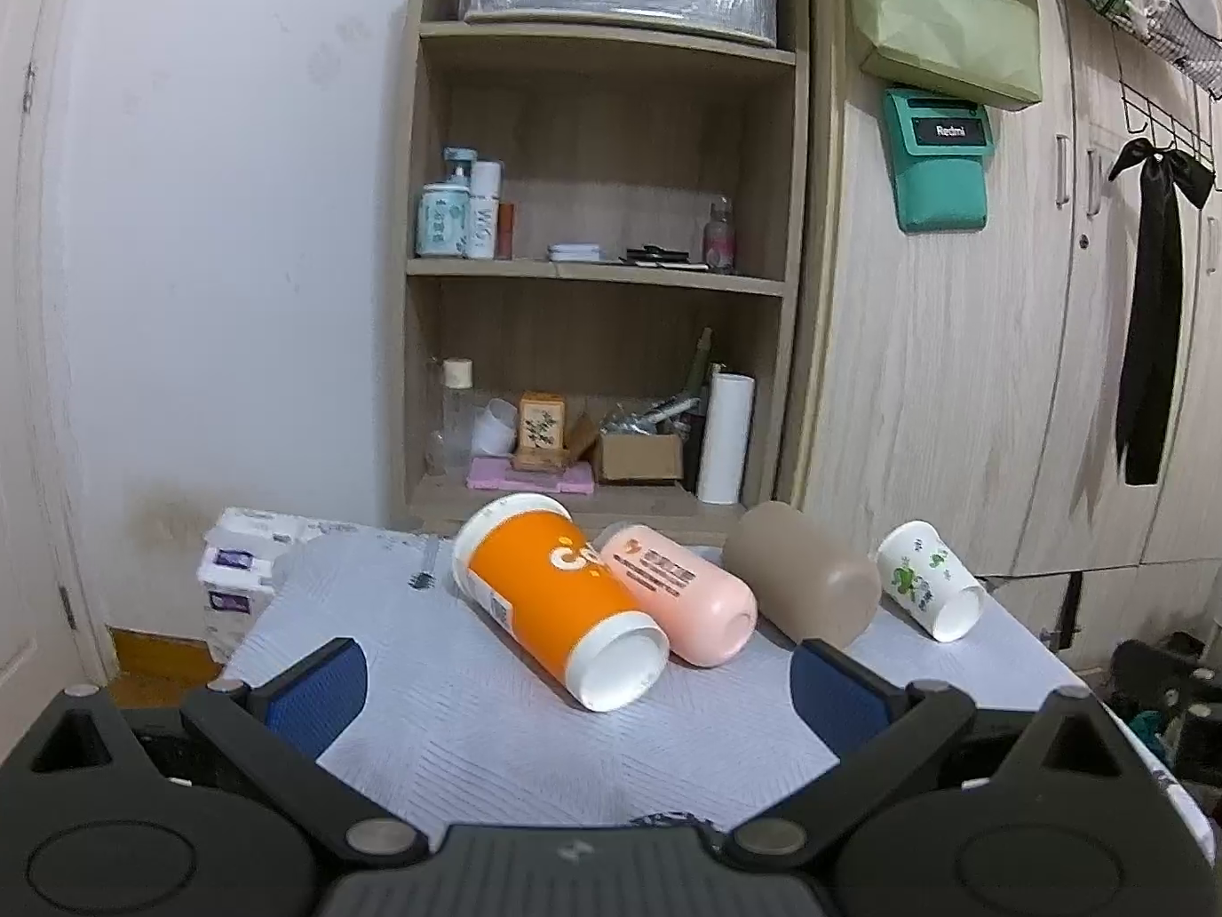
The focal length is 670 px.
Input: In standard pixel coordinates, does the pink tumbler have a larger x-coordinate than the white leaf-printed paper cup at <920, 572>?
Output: no
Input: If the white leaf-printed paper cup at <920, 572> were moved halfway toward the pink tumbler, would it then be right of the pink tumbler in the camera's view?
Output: yes
